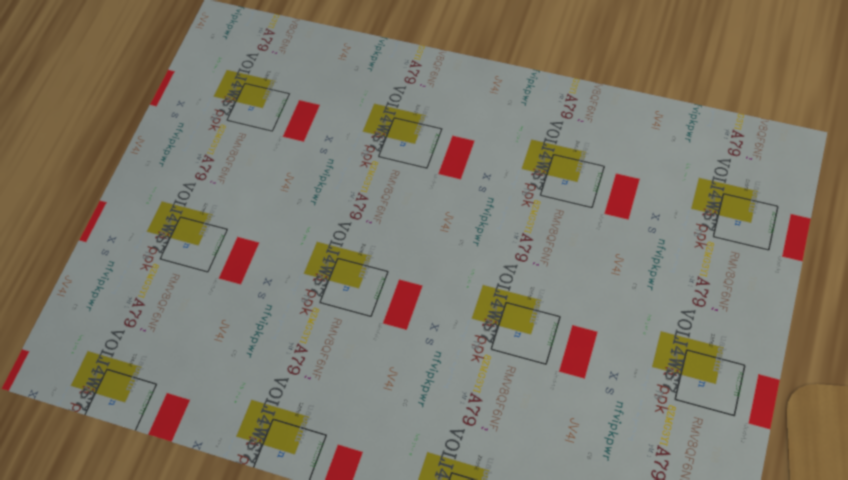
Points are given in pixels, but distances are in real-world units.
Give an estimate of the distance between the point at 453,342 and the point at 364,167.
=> roughly 0.093 meters
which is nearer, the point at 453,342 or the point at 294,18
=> the point at 453,342
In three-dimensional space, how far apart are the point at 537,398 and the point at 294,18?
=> roughly 0.222 meters
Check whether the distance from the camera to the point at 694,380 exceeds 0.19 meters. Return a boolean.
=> true
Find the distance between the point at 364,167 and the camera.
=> roughly 0.483 meters
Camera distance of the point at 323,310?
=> roughly 0.452 meters
